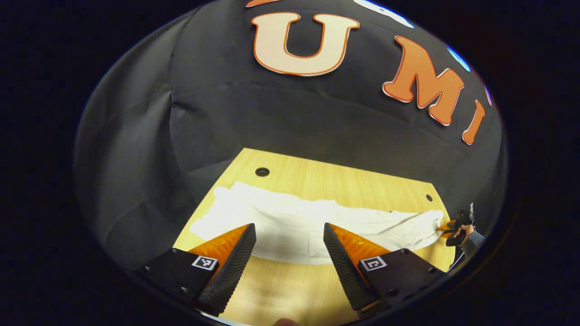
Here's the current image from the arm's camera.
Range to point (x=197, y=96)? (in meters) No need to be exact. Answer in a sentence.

The z-distance from the camera to point (x=197, y=96) is 0.40 m.

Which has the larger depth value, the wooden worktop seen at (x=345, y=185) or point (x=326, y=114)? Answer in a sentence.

Of the pair the wooden worktop seen at (x=345, y=185) and point (x=326, y=114), the one farther out is the wooden worktop seen at (x=345, y=185).

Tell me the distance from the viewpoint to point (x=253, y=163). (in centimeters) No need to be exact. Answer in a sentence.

From the viewpoint of this photo, point (x=253, y=163) is 60 cm away.

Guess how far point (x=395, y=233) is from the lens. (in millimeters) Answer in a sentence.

The z-distance from the camera to point (x=395, y=233) is 330 mm.

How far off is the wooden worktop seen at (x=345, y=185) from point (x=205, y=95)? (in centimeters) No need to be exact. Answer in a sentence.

Taking depth into account, point (x=205, y=95) and the wooden worktop seen at (x=345, y=185) are 66 cm apart.

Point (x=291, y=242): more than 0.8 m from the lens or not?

nope

